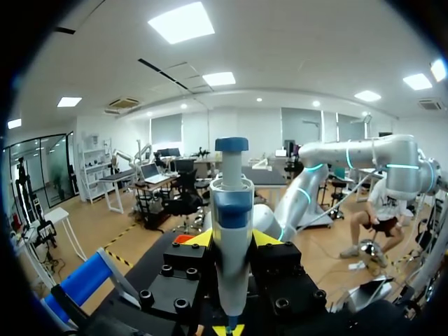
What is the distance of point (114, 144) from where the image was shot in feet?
12.715

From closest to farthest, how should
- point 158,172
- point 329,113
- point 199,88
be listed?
point 158,172, point 199,88, point 329,113

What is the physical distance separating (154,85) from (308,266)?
4.043m

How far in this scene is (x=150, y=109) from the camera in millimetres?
3777

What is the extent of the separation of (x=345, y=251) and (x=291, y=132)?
4.405 metres

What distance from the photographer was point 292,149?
4.766m

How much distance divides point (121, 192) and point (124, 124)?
2513 mm

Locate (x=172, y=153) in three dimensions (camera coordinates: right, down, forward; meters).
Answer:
(-2.271, -0.837, 5.509)

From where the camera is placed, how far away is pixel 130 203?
9.545 ft

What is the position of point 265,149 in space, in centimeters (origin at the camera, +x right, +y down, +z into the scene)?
(119.6, -88.1, 500.8)

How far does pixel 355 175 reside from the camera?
9.732ft

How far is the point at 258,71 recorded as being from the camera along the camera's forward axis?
7.521 ft

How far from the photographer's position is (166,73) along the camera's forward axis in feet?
6.686

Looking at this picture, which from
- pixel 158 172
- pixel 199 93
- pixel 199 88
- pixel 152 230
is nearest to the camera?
pixel 152 230

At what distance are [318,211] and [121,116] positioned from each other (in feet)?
20.022

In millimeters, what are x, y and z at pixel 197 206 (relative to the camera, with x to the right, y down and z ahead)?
(-439, 413, 1861)

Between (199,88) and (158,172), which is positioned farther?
(199,88)

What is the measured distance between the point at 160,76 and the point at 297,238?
3.524 m

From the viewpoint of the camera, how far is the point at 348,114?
13.579ft

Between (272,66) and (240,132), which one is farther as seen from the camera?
(240,132)

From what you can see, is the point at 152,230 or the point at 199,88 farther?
the point at 199,88

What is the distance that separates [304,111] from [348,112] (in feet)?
6.051

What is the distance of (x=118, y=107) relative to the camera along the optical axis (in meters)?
3.005
